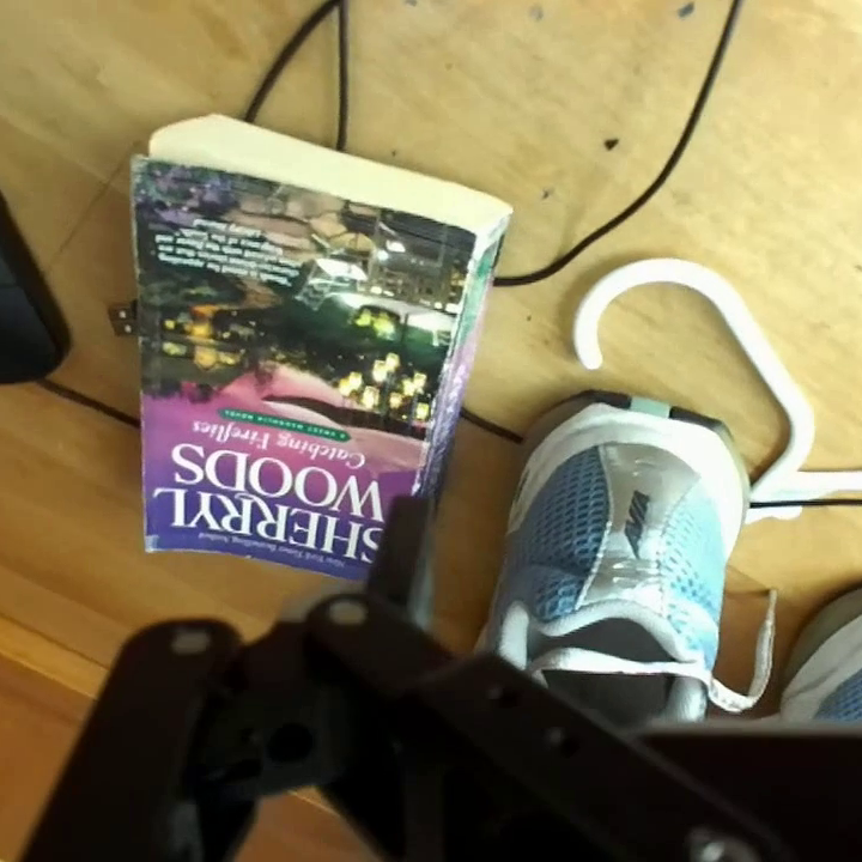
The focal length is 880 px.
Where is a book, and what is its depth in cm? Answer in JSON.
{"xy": [290, 360], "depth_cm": 28.7}
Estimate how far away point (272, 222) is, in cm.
26.2
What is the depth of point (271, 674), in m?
0.111
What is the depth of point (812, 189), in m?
0.280
